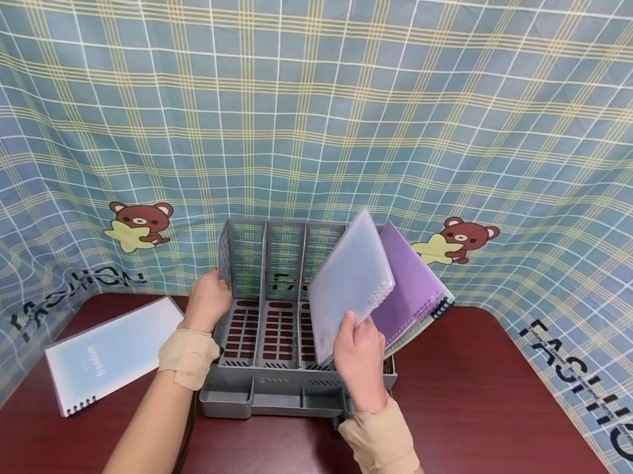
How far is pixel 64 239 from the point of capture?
565 millimetres

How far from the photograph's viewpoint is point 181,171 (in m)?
0.499

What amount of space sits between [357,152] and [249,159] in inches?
6.94

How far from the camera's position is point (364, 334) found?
0.438 m

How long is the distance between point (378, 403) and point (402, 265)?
25.2 cm

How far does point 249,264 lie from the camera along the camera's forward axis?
28.05 inches

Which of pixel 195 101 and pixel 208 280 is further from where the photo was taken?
pixel 208 280

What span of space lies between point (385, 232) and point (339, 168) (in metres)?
0.180

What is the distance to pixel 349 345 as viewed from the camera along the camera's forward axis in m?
0.430

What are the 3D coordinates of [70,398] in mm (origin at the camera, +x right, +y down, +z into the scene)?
(-430, 314, 512)

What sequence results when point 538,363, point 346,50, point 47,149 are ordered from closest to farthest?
point 346,50 → point 47,149 → point 538,363

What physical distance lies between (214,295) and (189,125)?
292 mm

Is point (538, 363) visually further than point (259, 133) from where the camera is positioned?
Yes

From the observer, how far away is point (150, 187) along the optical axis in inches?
20.34

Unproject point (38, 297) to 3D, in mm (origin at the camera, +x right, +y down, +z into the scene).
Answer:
(-532, 129, 556)

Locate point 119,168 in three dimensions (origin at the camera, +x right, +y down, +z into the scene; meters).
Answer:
(-0.316, -0.123, 0.477)

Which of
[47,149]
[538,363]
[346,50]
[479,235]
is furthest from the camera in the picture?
[538,363]

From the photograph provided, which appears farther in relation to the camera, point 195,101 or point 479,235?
point 479,235

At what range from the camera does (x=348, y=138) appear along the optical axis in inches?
19.18

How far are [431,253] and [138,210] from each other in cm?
58.8

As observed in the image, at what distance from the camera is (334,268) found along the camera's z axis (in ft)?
1.877

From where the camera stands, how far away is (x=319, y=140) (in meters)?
0.489

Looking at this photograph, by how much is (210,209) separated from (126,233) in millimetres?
169
